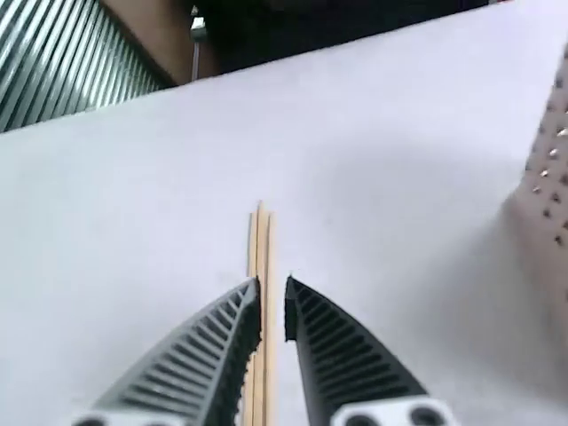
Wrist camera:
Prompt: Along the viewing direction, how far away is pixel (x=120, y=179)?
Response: 0.352 meters

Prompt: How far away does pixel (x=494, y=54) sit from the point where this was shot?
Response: 0.319 meters

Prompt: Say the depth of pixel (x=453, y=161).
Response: 0.284 meters

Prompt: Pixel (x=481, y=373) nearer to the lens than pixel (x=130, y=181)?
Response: yes

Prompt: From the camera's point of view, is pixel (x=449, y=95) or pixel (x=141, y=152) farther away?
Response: pixel (x=141, y=152)

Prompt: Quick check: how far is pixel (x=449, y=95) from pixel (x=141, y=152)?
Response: 0.261 meters

